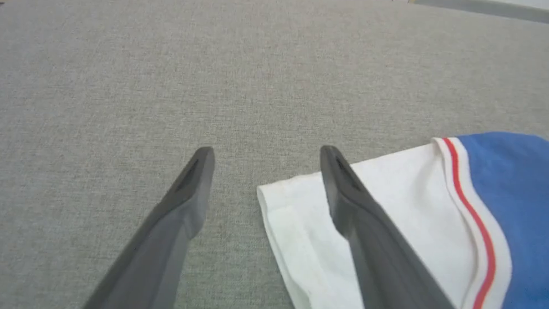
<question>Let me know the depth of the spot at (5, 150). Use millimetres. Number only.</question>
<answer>167</answer>
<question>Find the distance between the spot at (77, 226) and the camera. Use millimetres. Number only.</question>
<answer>151</answer>
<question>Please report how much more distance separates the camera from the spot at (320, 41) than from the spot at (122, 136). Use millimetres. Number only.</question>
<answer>72</answer>
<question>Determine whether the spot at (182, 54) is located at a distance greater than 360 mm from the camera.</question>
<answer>no</answer>
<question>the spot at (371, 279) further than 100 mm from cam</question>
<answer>no</answer>
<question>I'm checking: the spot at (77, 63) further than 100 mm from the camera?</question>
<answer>yes</answer>
